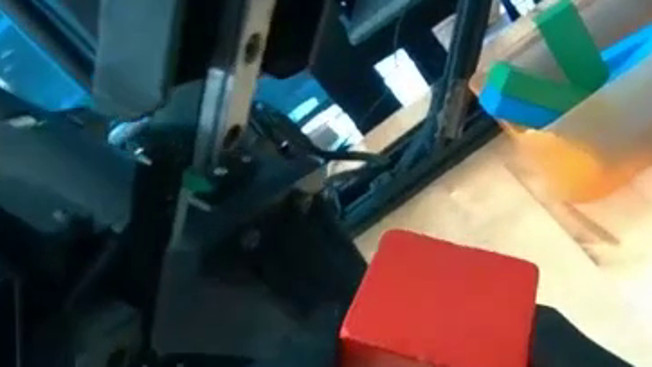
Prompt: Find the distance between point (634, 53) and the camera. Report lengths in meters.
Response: 0.375

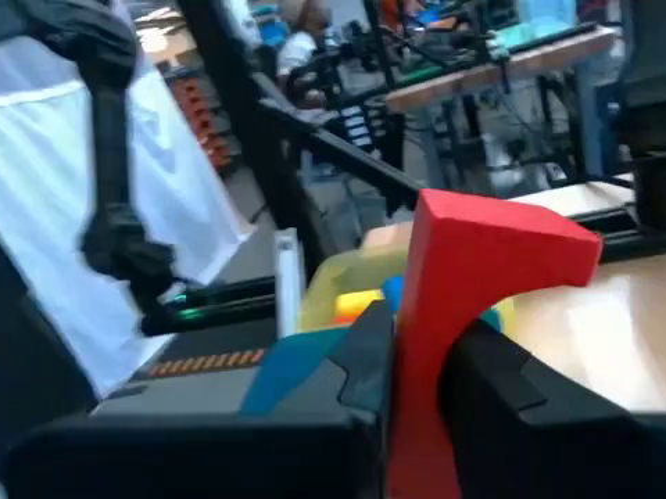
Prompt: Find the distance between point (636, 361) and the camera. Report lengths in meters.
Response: 0.310

